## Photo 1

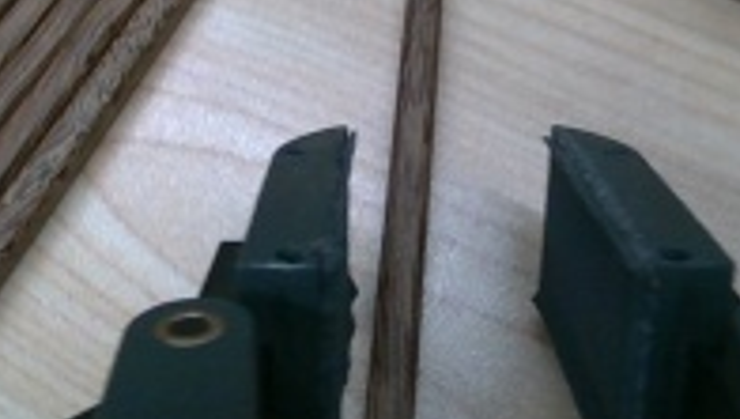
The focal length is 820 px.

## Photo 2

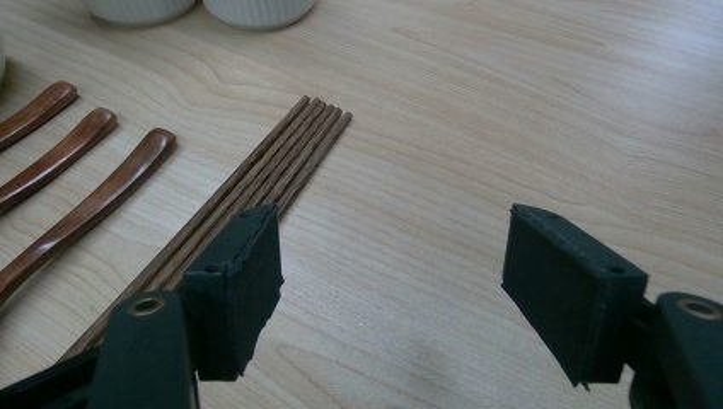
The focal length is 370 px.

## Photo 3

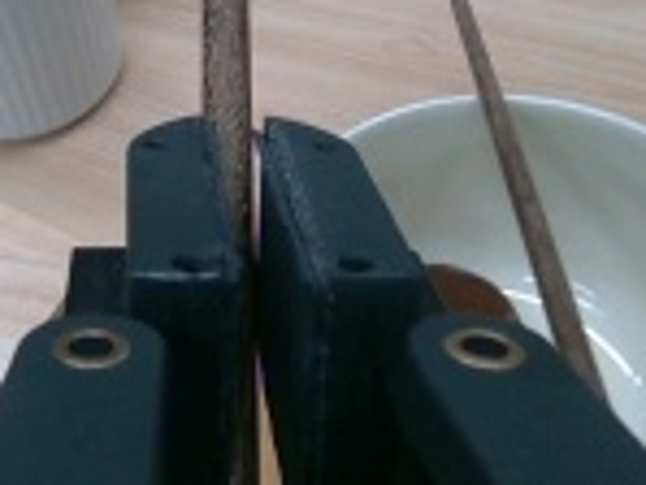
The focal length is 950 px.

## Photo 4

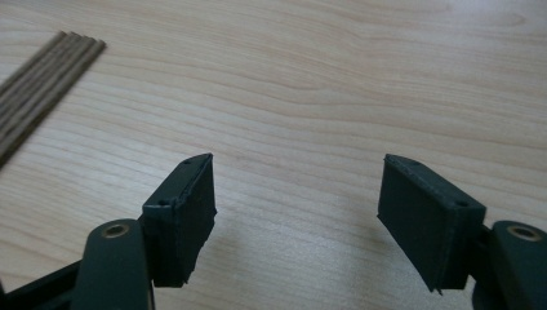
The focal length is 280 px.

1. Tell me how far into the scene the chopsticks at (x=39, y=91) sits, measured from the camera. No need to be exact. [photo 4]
15 centimetres.
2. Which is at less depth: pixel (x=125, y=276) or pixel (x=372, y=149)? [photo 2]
Pixel (x=125, y=276).
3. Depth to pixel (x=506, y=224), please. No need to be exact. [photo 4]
6 centimetres.
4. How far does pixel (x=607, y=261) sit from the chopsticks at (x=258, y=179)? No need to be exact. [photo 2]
15 centimetres.
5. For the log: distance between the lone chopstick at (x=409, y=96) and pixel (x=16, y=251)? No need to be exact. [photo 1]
6 centimetres.
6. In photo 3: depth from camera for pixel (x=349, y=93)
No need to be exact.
37 centimetres.
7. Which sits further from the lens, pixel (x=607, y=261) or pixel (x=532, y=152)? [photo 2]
Pixel (x=532, y=152).
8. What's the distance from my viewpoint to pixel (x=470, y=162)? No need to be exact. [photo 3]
28 centimetres.
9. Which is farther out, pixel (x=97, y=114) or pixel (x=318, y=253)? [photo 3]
Pixel (x=97, y=114).
